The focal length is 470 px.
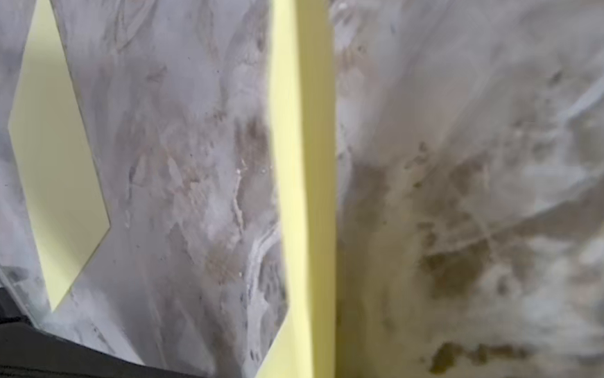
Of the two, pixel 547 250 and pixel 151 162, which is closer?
pixel 547 250

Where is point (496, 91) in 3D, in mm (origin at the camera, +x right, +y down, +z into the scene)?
(37, -17, 91)

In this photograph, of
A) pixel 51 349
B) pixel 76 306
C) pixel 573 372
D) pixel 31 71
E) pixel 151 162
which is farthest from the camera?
pixel 31 71

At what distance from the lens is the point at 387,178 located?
0.110 metres

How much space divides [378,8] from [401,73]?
1.5cm

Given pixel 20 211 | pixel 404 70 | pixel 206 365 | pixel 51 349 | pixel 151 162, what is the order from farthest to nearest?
1. pixel 20 211
2. pixel 151 162
3. pixel 206 365
4. pixel 51 349
5. pixel 404 70

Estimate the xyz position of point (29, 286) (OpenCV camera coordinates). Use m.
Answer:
(-0.222, 0.077, 0.387)

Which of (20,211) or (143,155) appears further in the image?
(20,211)

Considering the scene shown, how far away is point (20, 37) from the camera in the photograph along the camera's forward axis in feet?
1.113

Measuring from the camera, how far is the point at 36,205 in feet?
1.133

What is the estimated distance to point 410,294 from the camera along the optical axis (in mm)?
106

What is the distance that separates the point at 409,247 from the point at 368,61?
0.137ft

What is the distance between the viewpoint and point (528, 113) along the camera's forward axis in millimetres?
86

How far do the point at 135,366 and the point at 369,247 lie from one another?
93 millimetres

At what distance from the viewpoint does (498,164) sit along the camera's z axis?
0.090 meters

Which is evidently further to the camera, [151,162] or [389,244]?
[151,162]

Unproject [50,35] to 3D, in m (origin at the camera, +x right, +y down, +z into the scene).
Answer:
(-0.141, -0.078, 0.289)

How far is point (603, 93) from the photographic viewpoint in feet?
0.253

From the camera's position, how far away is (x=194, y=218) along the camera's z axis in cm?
17.9

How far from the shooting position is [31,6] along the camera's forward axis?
312 mm

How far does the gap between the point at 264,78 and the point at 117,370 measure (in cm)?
9.9

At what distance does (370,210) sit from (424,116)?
0.024 meters

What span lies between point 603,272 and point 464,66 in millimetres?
45
